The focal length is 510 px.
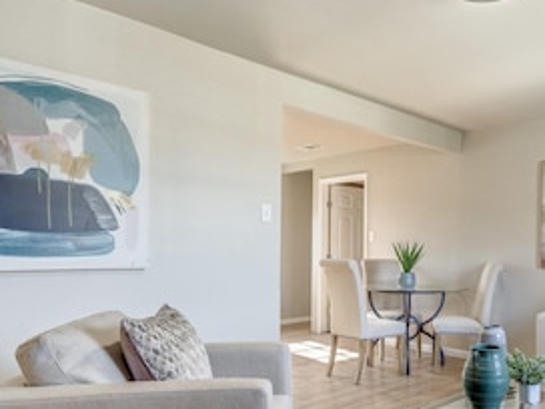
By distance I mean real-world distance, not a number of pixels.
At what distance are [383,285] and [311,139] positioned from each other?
5.88ft

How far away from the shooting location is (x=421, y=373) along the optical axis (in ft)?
13.3

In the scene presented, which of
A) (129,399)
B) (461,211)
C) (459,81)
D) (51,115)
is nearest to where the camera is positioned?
(129,399)

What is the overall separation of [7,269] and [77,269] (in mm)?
271

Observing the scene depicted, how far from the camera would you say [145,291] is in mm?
3031

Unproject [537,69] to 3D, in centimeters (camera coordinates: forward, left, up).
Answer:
(306, -171, 89)

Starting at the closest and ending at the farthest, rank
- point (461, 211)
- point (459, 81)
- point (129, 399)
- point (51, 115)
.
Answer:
point (129, 399), point (51, 115), point (459, 81), point (461, 211)

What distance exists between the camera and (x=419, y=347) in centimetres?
455

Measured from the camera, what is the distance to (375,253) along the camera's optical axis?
5717 mm

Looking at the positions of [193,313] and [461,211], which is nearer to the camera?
[193,313]

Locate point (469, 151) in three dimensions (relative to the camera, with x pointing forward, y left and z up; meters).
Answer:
(4.78, -1.95, 0.53)

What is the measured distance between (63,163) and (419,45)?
1.94 m

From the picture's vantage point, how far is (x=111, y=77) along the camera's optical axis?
304cm

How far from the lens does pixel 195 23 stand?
302 cm

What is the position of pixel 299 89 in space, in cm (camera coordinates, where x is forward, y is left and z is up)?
(371, -24, 78)

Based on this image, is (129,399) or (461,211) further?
(461,211)

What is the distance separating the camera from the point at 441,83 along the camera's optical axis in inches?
139

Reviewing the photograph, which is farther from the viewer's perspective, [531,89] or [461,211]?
[461,211]

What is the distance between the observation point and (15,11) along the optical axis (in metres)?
2.82

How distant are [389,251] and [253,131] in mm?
2665

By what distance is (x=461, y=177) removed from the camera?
4.84 m

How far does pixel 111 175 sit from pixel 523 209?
3279mm

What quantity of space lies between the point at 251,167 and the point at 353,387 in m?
1.77
